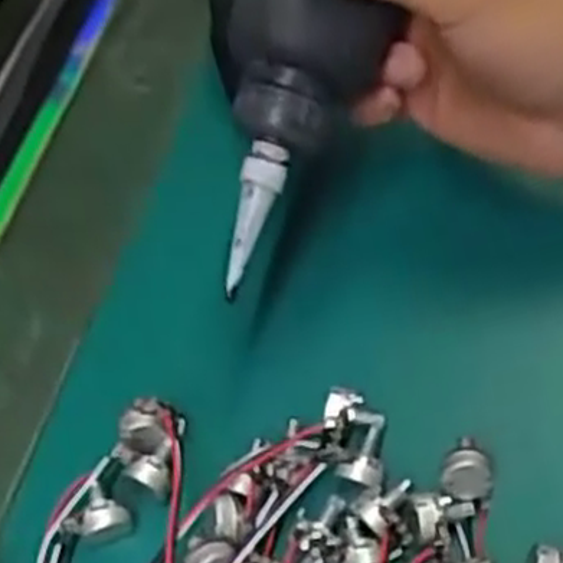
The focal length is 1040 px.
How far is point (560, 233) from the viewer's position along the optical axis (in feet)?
1.244

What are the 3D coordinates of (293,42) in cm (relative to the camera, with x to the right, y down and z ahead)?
(0.4, -7.1, 31.9)

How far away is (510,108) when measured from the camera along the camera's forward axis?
13.09 inches

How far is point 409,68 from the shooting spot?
34.5cm

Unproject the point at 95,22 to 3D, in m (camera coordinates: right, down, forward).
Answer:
(-0.077, -0.109, 0.459)

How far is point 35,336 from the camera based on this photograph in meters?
0.387

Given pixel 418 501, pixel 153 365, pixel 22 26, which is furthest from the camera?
pixel 22 26

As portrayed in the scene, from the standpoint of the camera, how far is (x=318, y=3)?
0.319 m

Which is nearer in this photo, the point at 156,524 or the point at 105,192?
the point at 156,524

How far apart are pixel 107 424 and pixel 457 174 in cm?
15.3

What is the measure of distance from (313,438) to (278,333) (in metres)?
0.058

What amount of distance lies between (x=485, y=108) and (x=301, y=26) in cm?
6.6

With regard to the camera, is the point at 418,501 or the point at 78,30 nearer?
the point at 418,501

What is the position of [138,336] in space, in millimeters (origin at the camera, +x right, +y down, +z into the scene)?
(-50, 20, 374)

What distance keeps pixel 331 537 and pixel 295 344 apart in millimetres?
85

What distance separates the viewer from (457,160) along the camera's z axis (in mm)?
374

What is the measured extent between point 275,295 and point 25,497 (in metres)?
0.110

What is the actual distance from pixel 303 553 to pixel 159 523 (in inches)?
2.30

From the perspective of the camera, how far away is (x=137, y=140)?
0.419m

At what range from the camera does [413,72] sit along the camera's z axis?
0.347m

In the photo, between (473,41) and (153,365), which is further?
(153,365)

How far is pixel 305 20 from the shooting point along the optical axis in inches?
12.53

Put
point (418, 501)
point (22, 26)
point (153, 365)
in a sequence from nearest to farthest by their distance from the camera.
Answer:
point (418, 501), point (153, 365), point (22, 26)
